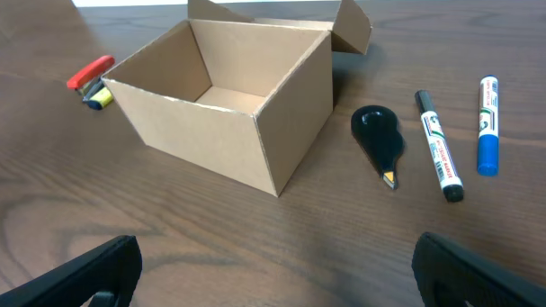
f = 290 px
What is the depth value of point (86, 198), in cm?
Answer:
about 31.8cm
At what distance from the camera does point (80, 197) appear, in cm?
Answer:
about 32.1cm
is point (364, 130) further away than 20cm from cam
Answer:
yes
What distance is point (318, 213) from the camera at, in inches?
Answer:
about 10.1in
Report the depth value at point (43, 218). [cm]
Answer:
about 30.9cm
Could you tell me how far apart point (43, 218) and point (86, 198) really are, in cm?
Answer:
about 4.6cm
